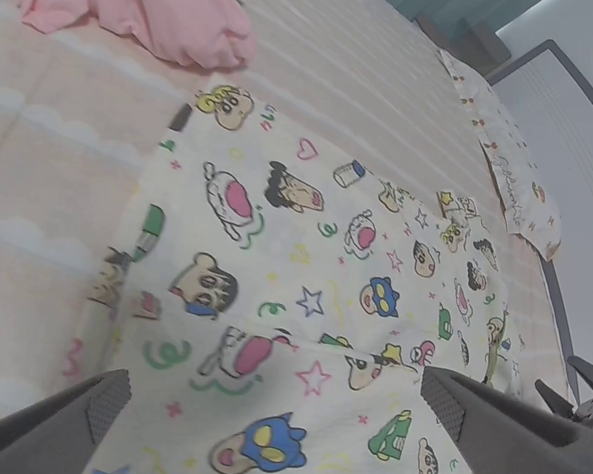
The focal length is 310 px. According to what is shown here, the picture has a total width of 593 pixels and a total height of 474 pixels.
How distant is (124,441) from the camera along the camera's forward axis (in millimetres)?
114

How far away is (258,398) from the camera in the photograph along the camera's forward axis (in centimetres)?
16.6

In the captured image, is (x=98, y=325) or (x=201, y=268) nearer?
(x=98, y=325)

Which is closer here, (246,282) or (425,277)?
(246,282)

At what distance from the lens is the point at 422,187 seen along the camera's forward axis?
0.440 meters

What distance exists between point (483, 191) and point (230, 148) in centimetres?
65.3

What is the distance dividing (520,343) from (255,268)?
1.493 feet

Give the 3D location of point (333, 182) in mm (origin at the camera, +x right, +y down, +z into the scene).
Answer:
(36, -53, 301)

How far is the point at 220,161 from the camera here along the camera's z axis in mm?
223

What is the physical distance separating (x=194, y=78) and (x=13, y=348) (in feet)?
0.789

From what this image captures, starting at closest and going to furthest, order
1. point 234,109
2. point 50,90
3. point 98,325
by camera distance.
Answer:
point 98,325 → point 50,90 → point 234,109

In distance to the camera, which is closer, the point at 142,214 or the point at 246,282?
the point at 142,214

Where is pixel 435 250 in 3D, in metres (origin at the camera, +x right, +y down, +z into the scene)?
(0.184, 0.018, 0.394)

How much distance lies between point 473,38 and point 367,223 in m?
1.629

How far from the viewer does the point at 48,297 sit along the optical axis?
0.425 feet

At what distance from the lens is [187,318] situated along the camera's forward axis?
16.5cm

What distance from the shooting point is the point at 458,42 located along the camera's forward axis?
4.526 ft

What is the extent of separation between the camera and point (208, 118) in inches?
9.06

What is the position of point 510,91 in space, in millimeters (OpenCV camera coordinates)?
(970, -634, 1157)

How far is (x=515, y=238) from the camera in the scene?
2.377 ft

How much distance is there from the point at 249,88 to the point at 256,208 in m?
0.134

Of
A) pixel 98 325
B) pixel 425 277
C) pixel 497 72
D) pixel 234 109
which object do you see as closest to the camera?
pixel 98 325

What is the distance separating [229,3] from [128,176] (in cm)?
18.6
